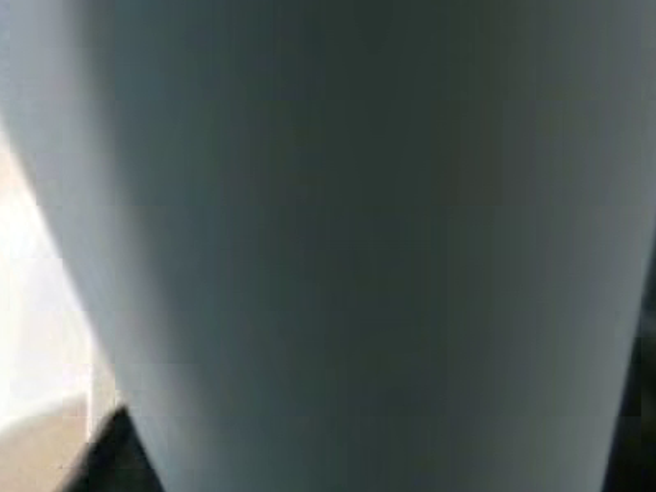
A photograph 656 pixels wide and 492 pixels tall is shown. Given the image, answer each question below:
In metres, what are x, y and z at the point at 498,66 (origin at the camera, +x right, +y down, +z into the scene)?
(0.011, -0.011, 0.042)

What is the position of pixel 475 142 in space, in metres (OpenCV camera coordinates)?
(0.010, -0.007, 0.044)

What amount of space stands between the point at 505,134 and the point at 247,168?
0.056ft

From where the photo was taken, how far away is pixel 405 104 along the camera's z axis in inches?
1.66

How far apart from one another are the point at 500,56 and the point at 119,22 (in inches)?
0.94

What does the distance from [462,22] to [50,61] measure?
2.8 cm

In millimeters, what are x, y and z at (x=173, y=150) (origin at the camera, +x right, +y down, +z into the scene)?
(-10, -6, 45)

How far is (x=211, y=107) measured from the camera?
43mm

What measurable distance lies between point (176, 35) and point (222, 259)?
0.015 metres

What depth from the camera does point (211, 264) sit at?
0.048 meters

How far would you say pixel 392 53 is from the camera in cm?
4.1

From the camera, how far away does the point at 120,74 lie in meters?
0.044

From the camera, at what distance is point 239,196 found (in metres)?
0.045

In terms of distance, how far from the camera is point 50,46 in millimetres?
46

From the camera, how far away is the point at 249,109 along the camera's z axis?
42 mm

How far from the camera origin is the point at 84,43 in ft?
0.144
